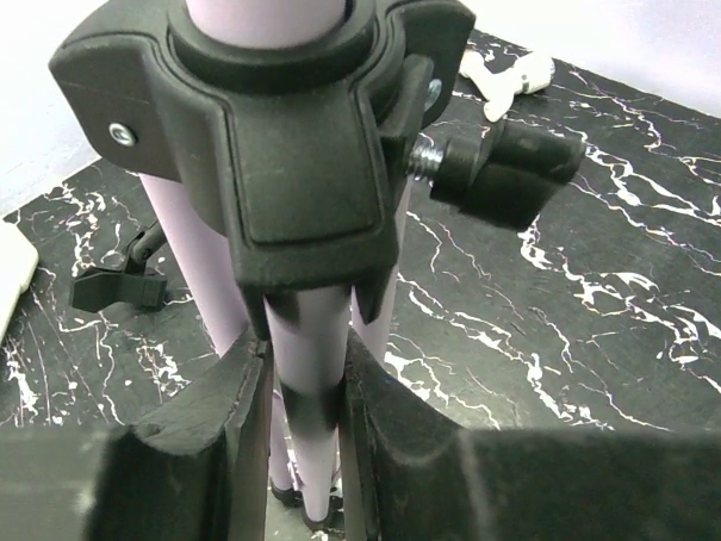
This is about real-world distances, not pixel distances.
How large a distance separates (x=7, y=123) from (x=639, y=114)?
0.64m

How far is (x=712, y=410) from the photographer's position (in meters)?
0.35

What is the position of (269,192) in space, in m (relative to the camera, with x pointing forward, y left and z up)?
(0.070, 0.013, 0.011)

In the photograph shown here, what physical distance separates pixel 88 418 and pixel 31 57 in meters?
0.36

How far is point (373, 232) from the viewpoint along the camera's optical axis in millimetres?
73

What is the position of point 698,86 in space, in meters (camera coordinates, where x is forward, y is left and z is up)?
(0.536, -0.332, 0.182)

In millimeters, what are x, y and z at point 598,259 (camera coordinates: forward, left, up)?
(433, -191, 9)

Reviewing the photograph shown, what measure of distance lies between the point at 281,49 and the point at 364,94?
1.4 cm

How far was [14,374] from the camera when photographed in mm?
411

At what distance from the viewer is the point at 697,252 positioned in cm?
43.0

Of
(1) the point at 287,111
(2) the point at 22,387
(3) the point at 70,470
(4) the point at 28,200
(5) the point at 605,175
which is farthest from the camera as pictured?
(4) the point at 28,200

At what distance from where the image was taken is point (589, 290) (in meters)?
0.42

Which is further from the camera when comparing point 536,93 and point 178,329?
point 536,93

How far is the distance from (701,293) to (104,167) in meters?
0.59

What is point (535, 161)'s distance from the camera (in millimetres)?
87

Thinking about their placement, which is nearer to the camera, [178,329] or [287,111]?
[287,111]

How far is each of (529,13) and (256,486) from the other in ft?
2.18

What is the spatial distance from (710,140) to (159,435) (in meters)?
0.58

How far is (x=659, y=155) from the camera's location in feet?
1.63

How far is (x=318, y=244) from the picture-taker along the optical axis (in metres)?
0.07

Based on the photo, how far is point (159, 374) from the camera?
15.78 inches

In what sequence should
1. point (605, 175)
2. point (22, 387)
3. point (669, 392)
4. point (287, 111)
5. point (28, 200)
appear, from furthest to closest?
1. point (28, 200)
2. point (605, 175)
3. point (22, 387)
4. point (669, 392)
5. point (287, 111)

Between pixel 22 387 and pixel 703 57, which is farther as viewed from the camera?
pixel 703 57
